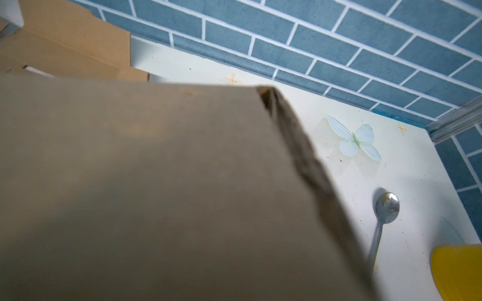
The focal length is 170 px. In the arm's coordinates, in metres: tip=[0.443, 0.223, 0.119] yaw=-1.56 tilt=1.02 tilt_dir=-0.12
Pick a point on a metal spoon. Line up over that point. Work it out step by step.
Metal spoon: pixel (387, 205)
Spot straight below the gripper: (222, 260)
Offset right in the picture ≈ 0.244 m
Offset up in the picture ≈ 0.067 m
Picture right, in the arm's axes = (cos(yaw), sin(yaw)) = (cos(-1.56), sin(-1.56)) = (0.011, -1.000)
Picture up, in the arm's axes = (-sin(yaw), cos(yaw)) = (1.000, 0.011)
Move = offset right · picture right + offset up · picture up = 0.244 · (0.011, -1.000) + 0.067 · (1.000, 0.011) = (0.070, -0.243) m
New position = tip + move = (0.443, 0.223) + (0.070, -0.243) = (0.513, -0.020) m
Length of the move = √(0.070² + (-0.243)²) = 0.253 m
Lined up before the move (within 0.02 m)? 0.253 ≥ 0.02, so no
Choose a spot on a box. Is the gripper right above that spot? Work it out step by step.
Box: pixel (66, 42)
Spot straight below the gripper: (222, 260)
Offset right in the picture ≈ -0.254 m
Offset up in the picture ≈ 0.267 m
Picture right, in the arm's axes = (cos(yaw), sin(yaw)) = (cos(-1.56), sin(-1.56)) = (0.011, -1.000)
Picture up, in the arm's axes = (-sin(yaw), cos(yaw)) = (1.000, 0.011)
Move = offset right · picture right + offset up · picture up = -0.254 · (0.011, -1.000) + 0.267 · (1.000, 0.011) = (0.264, 0.257) m
New position = tip + move = (0.443, 0.223) + (0.264, 0.257) = (0.707, 0.480) m
Length of the move = √(0.264² + 0.257²) = 0.368 m
Lined up (within 0.02 m)? 0.368 ≥ 0.02, so no
